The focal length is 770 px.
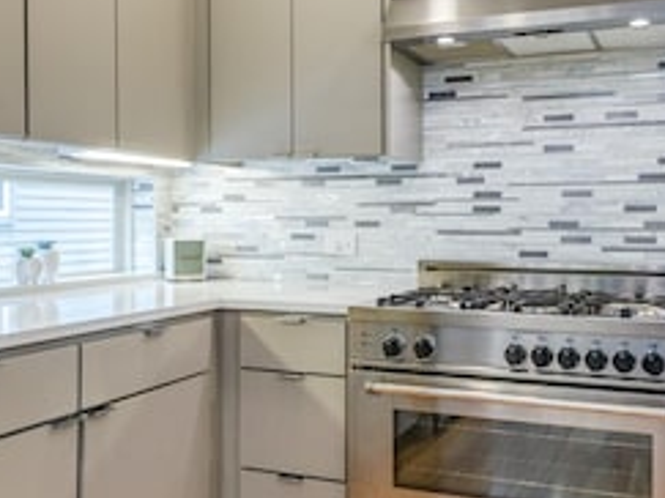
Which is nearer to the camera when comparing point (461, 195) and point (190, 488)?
point (190, 488)

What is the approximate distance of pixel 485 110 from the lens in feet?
8.91

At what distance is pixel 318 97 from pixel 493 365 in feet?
3.62

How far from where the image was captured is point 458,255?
275 centimetres

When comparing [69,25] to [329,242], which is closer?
[69,25]

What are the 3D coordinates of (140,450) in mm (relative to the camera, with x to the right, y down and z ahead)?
(-501, 531, 2096)

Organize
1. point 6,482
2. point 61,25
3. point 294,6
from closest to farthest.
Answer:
point 6,482, point 61,25, point 294,6

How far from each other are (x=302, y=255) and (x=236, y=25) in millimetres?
885

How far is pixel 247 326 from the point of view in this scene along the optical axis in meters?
2.39

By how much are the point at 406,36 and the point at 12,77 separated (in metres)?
1.15

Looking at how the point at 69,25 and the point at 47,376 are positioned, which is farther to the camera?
the point at 69,25

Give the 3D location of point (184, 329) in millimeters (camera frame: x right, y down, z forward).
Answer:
(-418, 229, 2258)

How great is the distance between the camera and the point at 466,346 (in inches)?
81.8

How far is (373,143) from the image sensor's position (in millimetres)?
2544

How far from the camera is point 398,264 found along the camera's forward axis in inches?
112

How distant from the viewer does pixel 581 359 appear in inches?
76.2

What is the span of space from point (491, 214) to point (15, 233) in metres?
1.64

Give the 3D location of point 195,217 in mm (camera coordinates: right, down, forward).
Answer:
(-547, -132, 3183)

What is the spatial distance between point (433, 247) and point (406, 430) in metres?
0.81

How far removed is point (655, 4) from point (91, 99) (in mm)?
1643

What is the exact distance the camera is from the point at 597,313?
2077 millimetres

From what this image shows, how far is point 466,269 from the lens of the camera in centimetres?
270

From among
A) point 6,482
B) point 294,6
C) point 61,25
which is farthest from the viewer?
point 294,6
